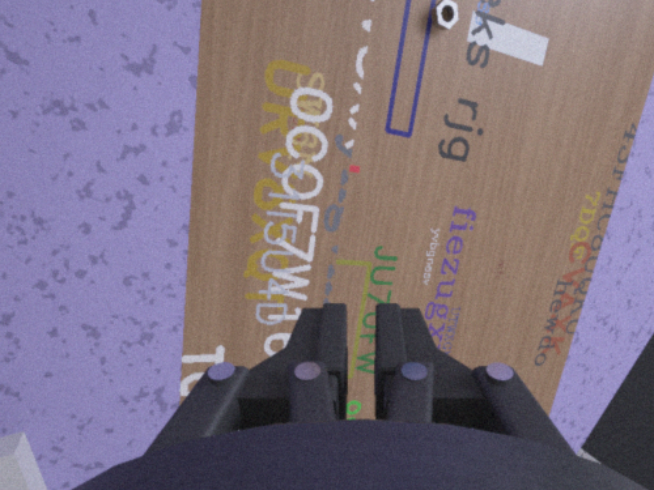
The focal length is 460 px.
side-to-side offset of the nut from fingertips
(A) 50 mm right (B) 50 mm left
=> (A) 50 mm right
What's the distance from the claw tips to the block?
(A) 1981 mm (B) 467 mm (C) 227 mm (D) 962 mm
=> (C) 227 mm
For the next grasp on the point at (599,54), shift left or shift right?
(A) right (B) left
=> (A) right
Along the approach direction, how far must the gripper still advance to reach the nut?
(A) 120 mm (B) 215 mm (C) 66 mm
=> (B) 215 mm
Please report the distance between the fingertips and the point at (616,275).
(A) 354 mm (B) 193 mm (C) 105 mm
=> (A) 354 mm
